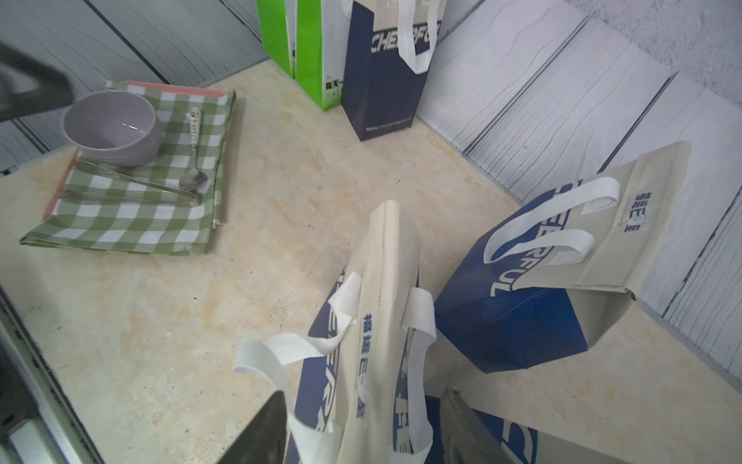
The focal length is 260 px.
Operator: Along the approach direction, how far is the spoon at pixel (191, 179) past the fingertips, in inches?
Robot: 13.6
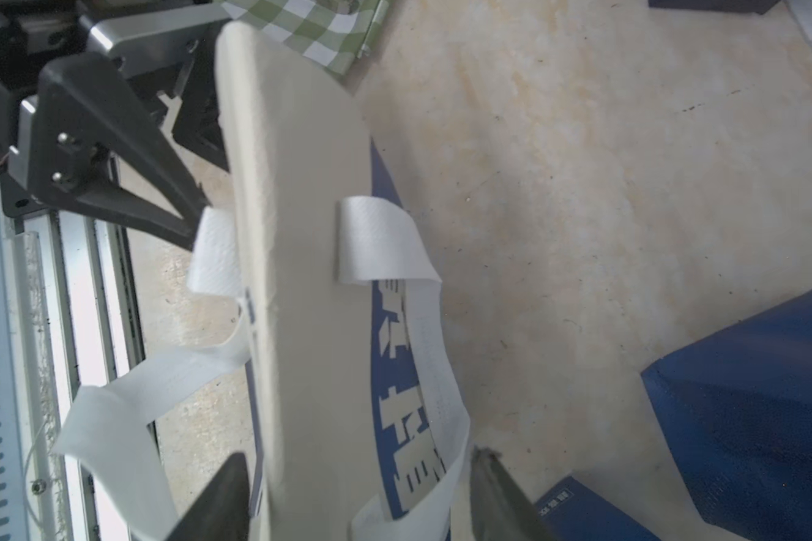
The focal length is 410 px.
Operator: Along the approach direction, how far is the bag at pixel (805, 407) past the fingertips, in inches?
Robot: 3.9
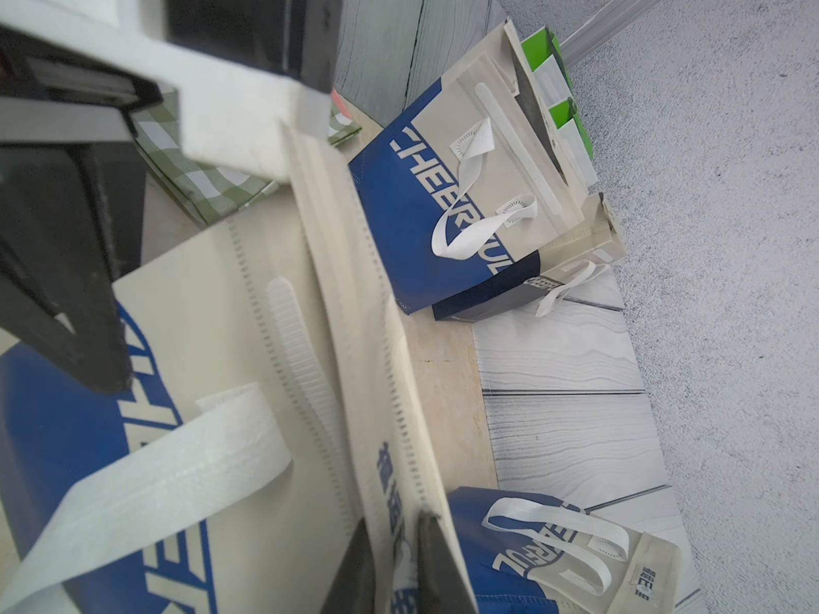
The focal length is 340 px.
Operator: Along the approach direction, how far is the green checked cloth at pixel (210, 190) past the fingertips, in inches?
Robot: 10.9
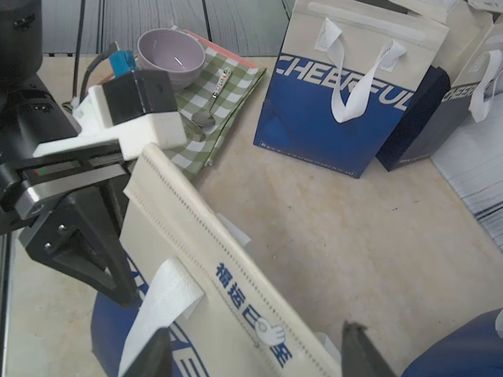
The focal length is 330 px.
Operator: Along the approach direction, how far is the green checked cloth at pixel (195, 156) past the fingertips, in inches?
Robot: 14.4
